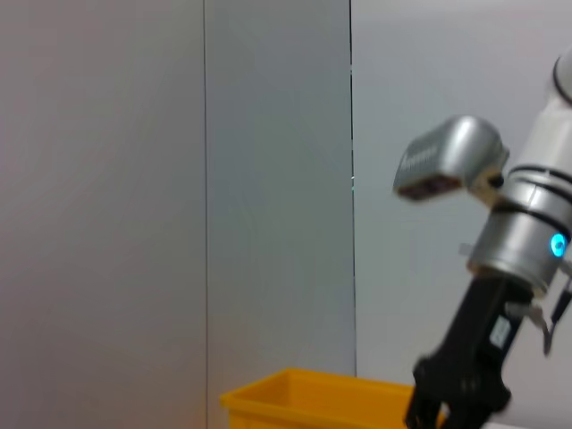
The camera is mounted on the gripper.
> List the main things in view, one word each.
Wall, bin, robot.
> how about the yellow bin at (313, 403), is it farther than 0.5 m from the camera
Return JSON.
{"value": true}
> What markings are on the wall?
It has thin dark vertical lines where its panels meet.
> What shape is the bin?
It looks like a rectangular box with an open top and a rim.
